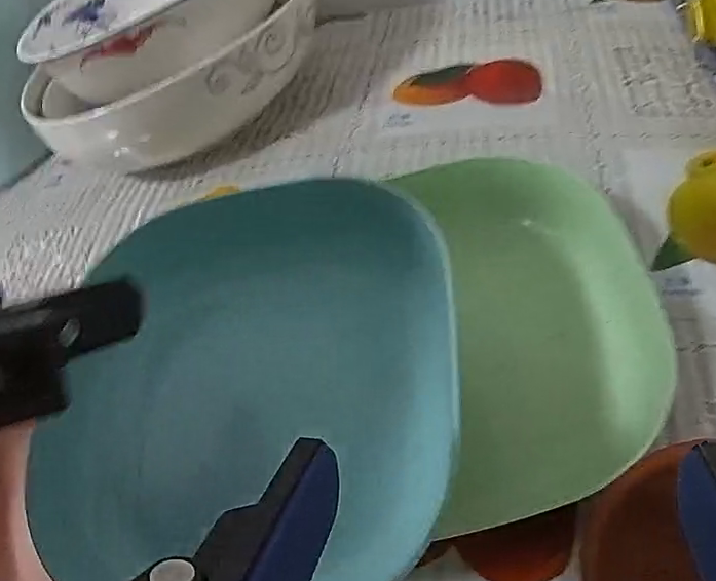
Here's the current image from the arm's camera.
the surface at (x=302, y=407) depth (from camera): 8 inches
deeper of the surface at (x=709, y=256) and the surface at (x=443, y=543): the surface at (x=709, y=256)
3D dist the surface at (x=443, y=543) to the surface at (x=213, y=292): 5 inches
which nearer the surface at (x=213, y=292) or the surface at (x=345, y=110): the surface at (x=213, y=292)
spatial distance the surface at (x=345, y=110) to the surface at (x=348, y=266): 7 inches
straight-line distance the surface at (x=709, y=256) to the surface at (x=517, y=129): 5 inches
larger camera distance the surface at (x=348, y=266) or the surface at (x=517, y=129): the surface at (x=517, y=129)
